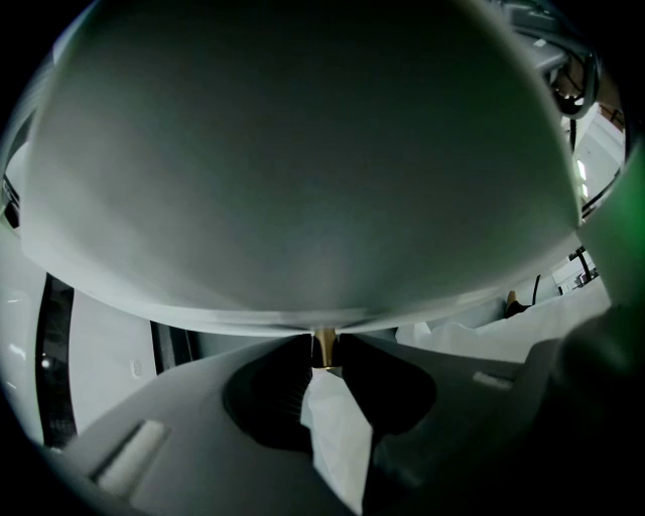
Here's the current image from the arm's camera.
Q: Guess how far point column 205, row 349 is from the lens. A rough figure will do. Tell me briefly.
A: From the lens, point column 205, row 349 is about 0.53m away.
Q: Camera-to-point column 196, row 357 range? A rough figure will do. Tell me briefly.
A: The distance from the camera to point column 196, row 357 is 0.50m.
